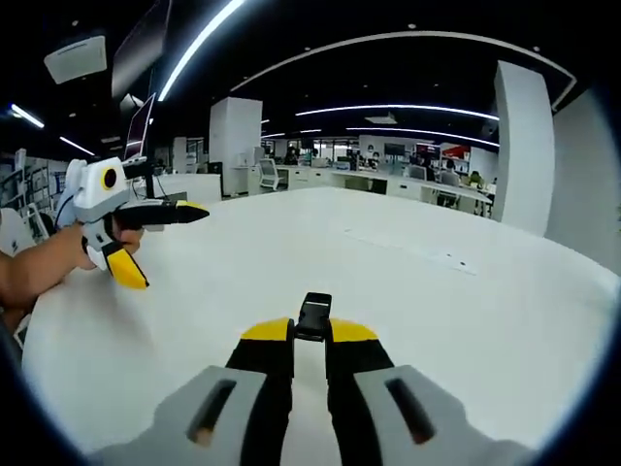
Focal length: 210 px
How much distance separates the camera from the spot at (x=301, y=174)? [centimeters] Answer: 307.8 centimeters.
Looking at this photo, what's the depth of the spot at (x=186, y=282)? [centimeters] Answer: 21.8 centimeters.
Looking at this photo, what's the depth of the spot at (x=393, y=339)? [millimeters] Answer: 152 millimeters.
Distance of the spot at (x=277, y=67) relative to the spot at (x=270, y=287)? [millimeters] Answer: 4132 millimeters.
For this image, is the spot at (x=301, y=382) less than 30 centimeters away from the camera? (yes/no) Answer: Yes.
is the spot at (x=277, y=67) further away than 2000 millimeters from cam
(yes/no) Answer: Yes.
